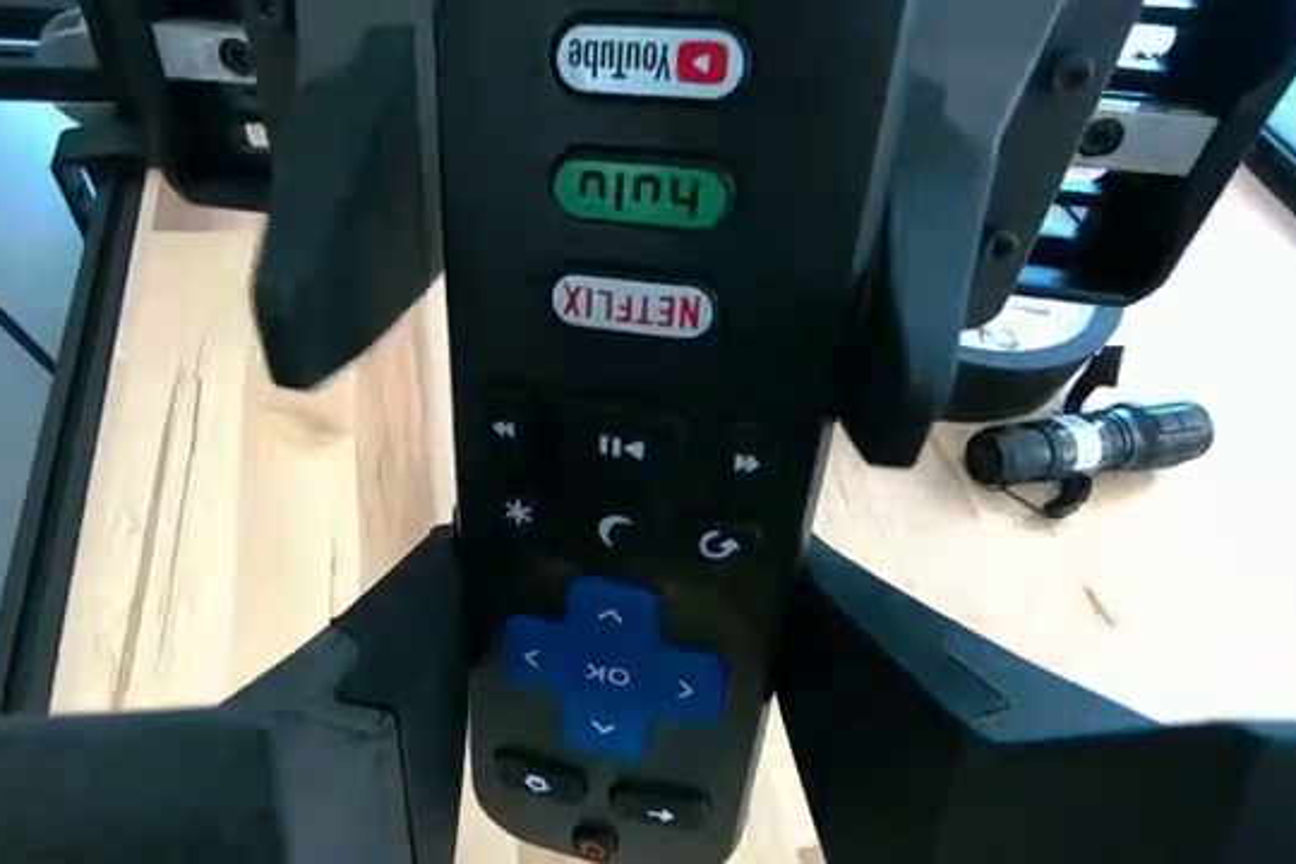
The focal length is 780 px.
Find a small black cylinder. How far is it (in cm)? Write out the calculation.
Pixel: (1093, 445)
Opposite edges: (965, 460), (1212, 425)
Apparent size = sqrt((1212 - 965)**2 + (460 - 425)**2) = 249 px
True size ~ 11.0 cm
Distance = focal length * true size / apparent size = 780 * 11.0 / 249 = 34.5 cm
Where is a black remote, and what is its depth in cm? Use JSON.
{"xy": [613, 409], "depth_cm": 8.0}
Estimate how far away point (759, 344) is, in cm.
7.4
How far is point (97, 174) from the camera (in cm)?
37.2
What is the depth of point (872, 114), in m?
0.064
